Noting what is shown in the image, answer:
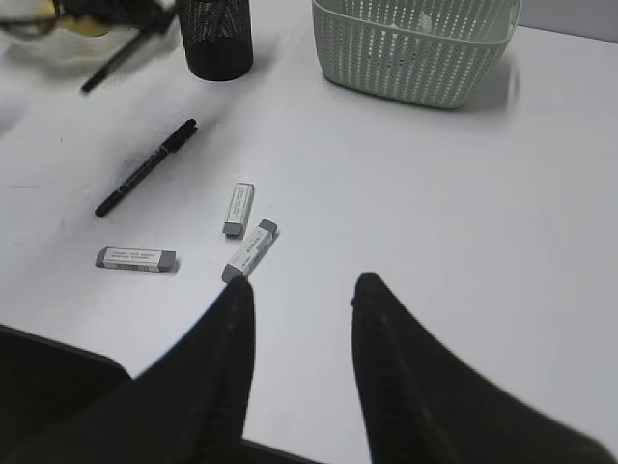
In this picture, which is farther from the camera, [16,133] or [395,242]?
[16,133]

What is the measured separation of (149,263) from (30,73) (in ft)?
0.97

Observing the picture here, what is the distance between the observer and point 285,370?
328 mm

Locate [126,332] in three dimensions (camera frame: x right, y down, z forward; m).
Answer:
(-0.132, 0.084, 0.341)

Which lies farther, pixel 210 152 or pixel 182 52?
pixel 182 52

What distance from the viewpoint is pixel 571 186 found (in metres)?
0.44

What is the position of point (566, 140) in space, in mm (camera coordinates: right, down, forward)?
(256, -74, 478)

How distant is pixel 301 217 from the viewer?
408 mm

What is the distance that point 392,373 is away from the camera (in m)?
0.08

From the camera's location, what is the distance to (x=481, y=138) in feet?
1.56

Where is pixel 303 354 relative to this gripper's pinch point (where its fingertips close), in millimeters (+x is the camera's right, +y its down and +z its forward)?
(-4, 73, 214)

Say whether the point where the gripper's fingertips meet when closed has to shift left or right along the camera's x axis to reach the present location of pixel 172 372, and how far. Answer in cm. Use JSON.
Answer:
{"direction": "left", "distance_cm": 2.1}

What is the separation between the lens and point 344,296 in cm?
36.3

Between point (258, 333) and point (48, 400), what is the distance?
14.1 cm

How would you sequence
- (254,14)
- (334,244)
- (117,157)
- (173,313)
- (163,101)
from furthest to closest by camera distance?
(254,14) → (163,101) → (117,157) → (334,244) → (173,313)

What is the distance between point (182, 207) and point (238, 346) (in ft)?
1.09

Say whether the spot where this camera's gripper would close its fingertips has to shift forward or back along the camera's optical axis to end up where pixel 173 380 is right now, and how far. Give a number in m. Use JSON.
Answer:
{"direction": "back", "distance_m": 0.046}

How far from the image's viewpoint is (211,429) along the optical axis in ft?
0.23

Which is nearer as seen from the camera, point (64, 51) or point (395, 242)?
point (395, 242)

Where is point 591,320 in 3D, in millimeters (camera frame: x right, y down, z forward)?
(210, 79, 358)

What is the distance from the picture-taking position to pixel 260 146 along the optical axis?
1.506 ft

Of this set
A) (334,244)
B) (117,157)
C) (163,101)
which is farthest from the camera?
(163,101)

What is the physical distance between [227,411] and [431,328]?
28.9 centimetres

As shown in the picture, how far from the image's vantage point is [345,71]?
1.628 feet

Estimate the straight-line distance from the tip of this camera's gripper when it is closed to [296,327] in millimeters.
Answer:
233

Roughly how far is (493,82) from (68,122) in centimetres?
45.1

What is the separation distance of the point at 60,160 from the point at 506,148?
0.42 metres
